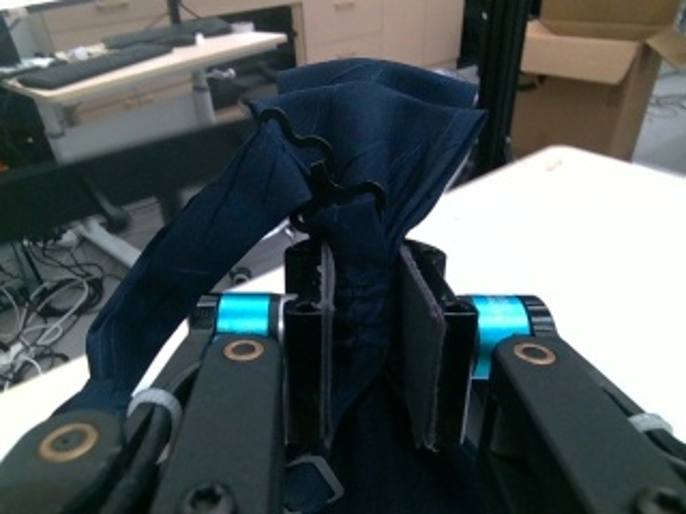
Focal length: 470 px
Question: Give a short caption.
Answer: A robot gripper holds up a piece of dark fabric in a cluttered office or lab.

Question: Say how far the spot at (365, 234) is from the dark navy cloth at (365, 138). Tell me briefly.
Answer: 18 millimetres

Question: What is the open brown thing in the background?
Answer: It is an open cardboard box.

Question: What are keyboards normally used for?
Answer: Typing on a computer

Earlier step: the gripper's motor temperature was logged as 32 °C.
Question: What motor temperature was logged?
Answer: The logged motor temperature was 32 °C.

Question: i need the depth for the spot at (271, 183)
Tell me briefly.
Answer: Roughly 80 millimetres from the viewpoint.

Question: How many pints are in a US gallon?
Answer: 8 pints

